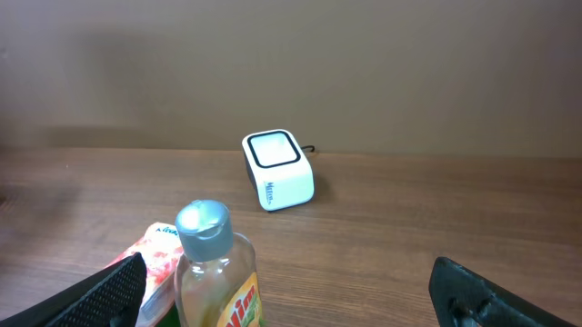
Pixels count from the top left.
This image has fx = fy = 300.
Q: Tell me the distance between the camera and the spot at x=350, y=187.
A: The photo places the spot at x=350, y=187 at a depth of 502 mm.
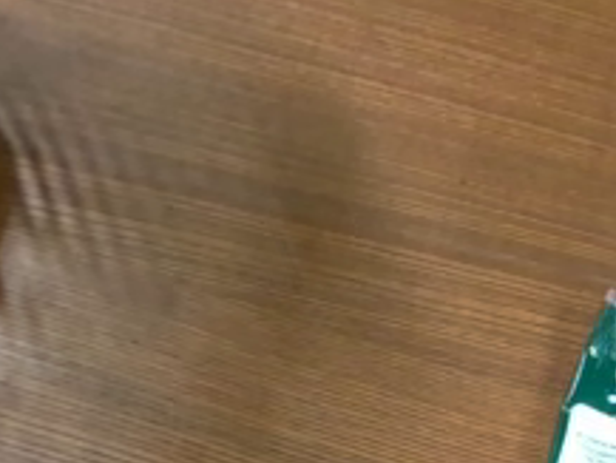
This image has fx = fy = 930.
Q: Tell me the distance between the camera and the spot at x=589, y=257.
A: The photo places the spot at x=589, y=257 at a depth of 364 mm.
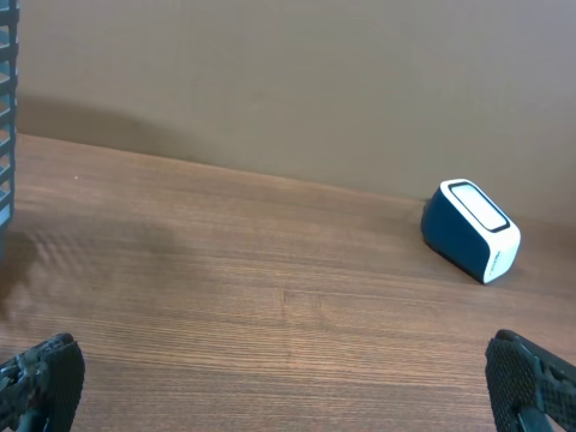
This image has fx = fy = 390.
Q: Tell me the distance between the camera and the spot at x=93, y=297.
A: The photo places the spot at x=93, y=297 at a depth of 327 mm.
